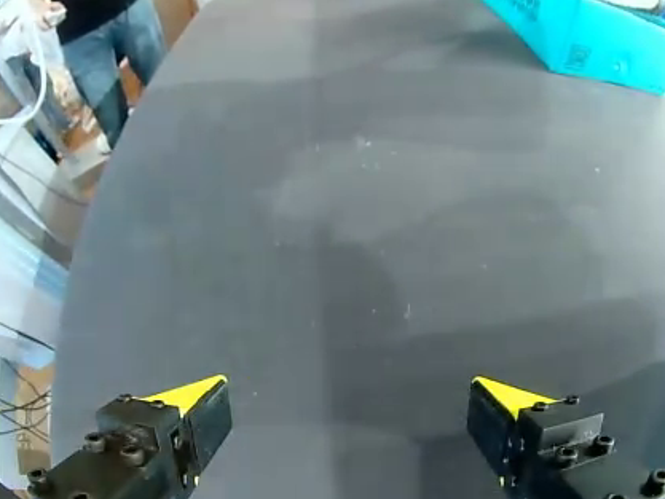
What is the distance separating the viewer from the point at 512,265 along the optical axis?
24.4 cm

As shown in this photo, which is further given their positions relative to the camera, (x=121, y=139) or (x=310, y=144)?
(x=121, y=139)

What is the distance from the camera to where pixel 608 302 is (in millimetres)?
214

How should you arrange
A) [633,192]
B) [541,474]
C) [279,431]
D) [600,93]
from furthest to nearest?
[600,93], [633,192], [279,431], [541,474]

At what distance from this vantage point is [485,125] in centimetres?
32.3

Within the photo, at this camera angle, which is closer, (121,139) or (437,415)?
(437,415)

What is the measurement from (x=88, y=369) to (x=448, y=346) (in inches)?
12.70

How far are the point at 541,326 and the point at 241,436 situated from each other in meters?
0.240

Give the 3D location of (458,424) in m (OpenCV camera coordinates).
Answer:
(0.085, 0.120, 0.195)

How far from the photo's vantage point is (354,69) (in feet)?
1.299

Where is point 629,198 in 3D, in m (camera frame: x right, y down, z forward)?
(0.324, -0.061, 0.258)

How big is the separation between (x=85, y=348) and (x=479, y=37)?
67.1 centimetres

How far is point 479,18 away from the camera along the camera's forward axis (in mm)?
465

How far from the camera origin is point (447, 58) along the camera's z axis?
0.395 m

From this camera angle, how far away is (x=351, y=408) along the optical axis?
0.692 ft

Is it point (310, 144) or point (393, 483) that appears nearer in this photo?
point (393, 483)

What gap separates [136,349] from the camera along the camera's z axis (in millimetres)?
249

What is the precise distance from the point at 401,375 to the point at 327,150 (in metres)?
0.221

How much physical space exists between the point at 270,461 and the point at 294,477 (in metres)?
0.020

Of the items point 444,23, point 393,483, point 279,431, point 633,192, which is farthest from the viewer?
point 444,23

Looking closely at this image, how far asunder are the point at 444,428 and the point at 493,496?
6.7 cm

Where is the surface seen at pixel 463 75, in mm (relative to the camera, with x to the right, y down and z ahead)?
(167, -229, 371)

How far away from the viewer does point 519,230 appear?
25.8cm
